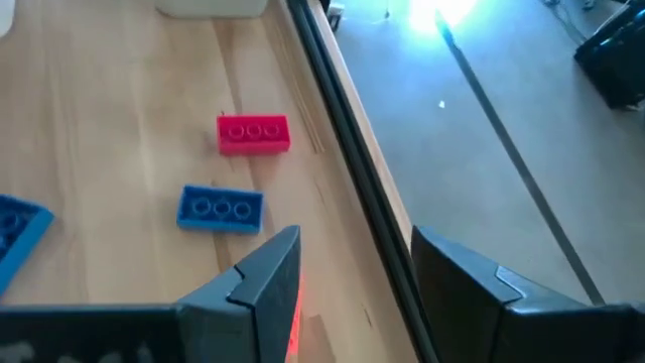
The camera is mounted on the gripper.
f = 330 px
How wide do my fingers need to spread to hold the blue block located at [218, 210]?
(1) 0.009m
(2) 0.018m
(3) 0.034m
3
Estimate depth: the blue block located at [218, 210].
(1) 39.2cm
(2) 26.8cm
2
